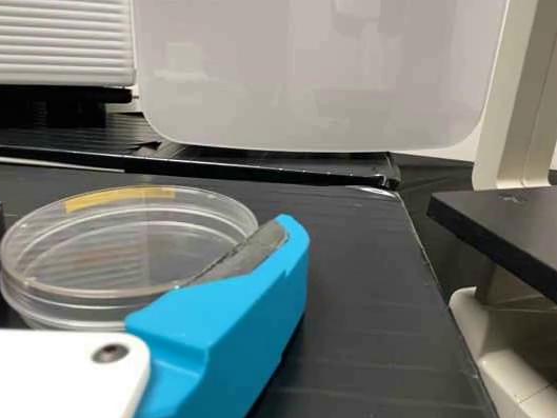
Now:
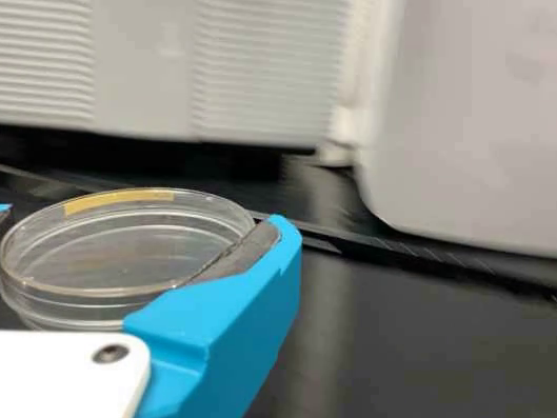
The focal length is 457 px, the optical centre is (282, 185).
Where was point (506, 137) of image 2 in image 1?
[271, 36]
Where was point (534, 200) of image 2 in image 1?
[311, 97]
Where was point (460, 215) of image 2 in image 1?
[251, 121]
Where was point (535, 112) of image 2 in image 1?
[289, 7]
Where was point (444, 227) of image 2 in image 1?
[240, 136]
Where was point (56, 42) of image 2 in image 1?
out of view
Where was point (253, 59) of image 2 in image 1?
out of view
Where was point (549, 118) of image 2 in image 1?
[302, 13]
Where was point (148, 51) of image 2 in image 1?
out of view
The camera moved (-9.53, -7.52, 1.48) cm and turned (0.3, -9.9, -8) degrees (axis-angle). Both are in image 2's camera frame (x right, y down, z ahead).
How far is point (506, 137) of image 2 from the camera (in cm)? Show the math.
In image 1: (271, 36)
Lens distortion: small
With the camera's turn undone = (271, 36) rotated by (-0.3, 9.9, 8) degrees = (371, 42)
Shift in x = 371 − 506 = -135 px
Pixels from centre = 371 − 282 = 89 px
Depth = (focal length × move right − pixels from centre × move ahead) / shift = (457 × (-9.53) − 89 × 1.48) / (-135) = (-4355.21 − 131.72) / (-135) = -4486.93 / (-135) = 33.2 cm
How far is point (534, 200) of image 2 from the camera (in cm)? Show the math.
In image 1: (311, 97)
Lens distortion: small
With the camera's turn undone = (311, 97) rotated by (-0.3, 9.9, 8) degrees = (404, 108)
Shift in x = 404 − 534 = -130 px
Pixels from centre = 404 − 282 = 122 px
Depth = (focal length × move right − pixels from centre × move ahead) / shift = (457 × (-9.53) − 122 × 1.48) / (-130) = (-4355.21 − 180.56) / (-130) = -4535.77 / (-130) = 34.9 cm
